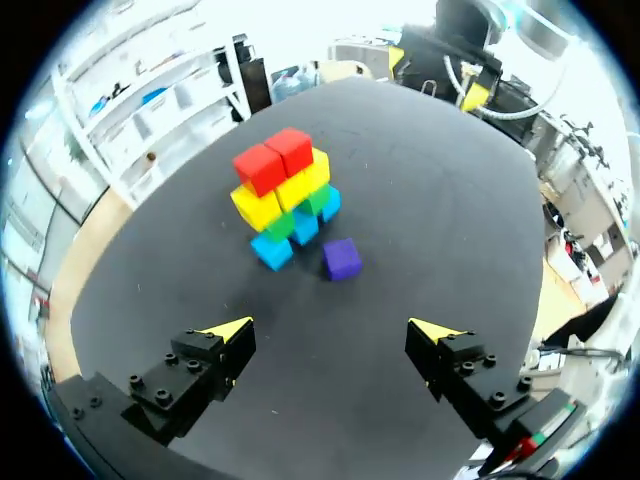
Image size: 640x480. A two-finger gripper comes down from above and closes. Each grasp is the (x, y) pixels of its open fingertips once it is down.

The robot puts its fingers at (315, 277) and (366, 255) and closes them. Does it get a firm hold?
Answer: Yes

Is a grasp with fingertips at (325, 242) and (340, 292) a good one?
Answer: No

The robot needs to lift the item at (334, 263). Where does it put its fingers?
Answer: [[317, 271], [363, 256]]

